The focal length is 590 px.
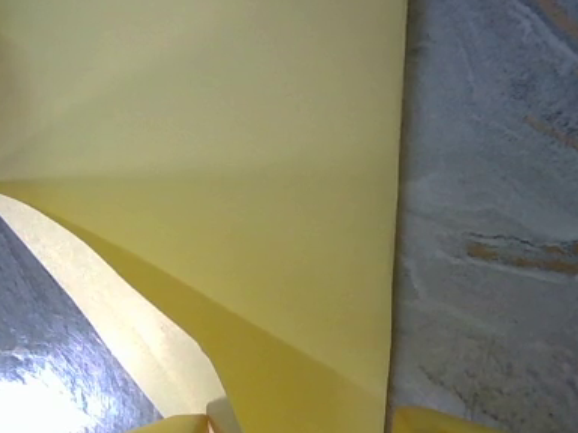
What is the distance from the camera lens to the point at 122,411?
0.173 meters

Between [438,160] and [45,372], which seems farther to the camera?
[45,372]

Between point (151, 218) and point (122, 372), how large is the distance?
6.7 centimetres

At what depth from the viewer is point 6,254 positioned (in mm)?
200

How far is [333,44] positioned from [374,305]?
4.6 cm

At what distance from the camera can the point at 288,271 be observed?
0.111 metres

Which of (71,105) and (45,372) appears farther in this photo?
(45,372)

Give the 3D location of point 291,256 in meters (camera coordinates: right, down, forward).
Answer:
(0.000, 0.007, 0.110)

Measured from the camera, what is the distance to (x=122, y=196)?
12.4 cm

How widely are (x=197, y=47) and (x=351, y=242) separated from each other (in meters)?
0.046

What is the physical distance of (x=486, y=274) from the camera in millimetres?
95

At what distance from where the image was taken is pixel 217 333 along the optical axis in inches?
4.77

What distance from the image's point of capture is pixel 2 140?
0.449 feet

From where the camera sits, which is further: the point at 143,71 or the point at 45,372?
the point at 45,372

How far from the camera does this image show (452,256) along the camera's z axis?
98mm

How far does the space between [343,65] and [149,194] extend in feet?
0.159

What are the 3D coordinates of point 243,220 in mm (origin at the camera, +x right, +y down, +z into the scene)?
(-9, 1, 113)

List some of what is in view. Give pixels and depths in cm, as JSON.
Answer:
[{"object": "sheet", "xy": [188, 81], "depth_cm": 11.1}]
